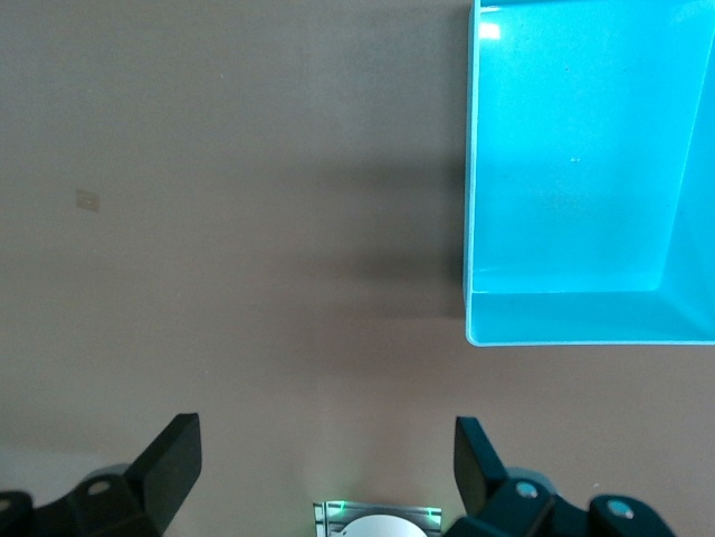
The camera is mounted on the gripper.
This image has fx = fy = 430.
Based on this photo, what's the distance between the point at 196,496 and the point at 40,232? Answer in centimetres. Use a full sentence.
The distance of the point at 196,496 from the point at 40,232 is about 45.3 centimeters.
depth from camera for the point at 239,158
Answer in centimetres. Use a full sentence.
The point at 239,158 is at a depth of 47.8 centimeters.
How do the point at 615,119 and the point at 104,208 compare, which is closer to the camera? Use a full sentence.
Measured from the camera, the closer of the point at 615,119 and the point at 104,208 is the point at 615,119.
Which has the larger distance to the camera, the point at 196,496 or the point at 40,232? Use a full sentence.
Depth comparison of the point at 196,496 and the point at 40,232: the farther is the point at 196,496.
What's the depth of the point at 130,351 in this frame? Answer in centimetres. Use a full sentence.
The camera sees the point at 130,351 at a depth of 58.9 centimeters.
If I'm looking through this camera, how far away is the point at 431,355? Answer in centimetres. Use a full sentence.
The distance between the lens and the point at 431,355 is 54.6 centimeters.
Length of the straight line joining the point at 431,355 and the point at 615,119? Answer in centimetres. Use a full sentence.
The actual distance between the point at 431,355 and the point at 615,119 is close to 32.8 centimeters.
